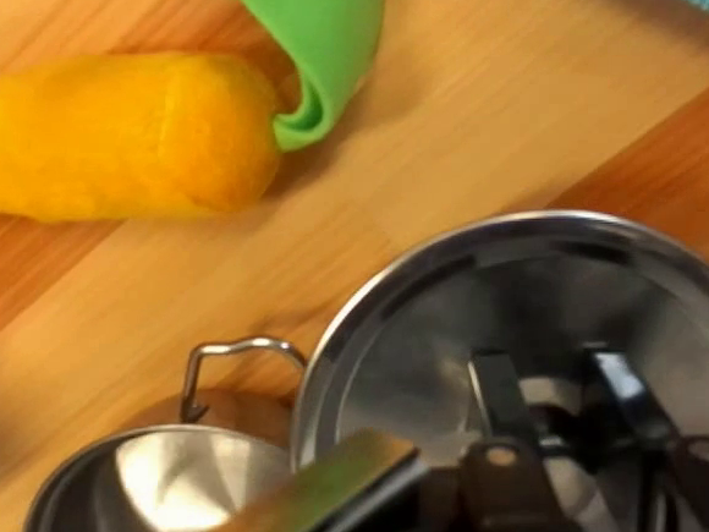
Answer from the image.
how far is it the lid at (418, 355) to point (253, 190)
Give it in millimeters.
Roughly 50 mm
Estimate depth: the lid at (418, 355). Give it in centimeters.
Roughly 17.8 cm
